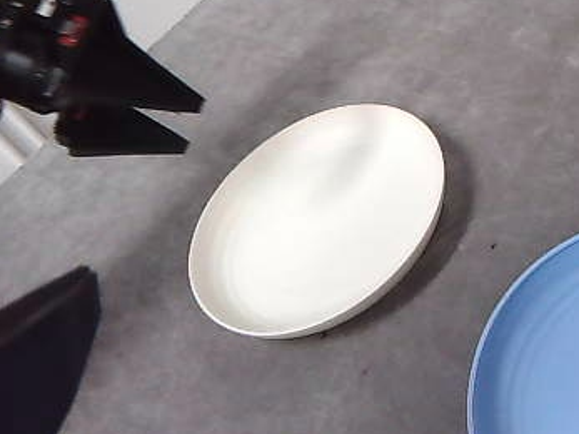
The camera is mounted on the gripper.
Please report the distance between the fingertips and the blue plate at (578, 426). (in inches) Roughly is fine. around 12 inches
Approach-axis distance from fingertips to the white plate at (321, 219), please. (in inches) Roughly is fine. around 15 inches
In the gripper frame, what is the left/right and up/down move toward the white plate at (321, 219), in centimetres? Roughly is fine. left: 4 centimetres, then down: 20 centimetres
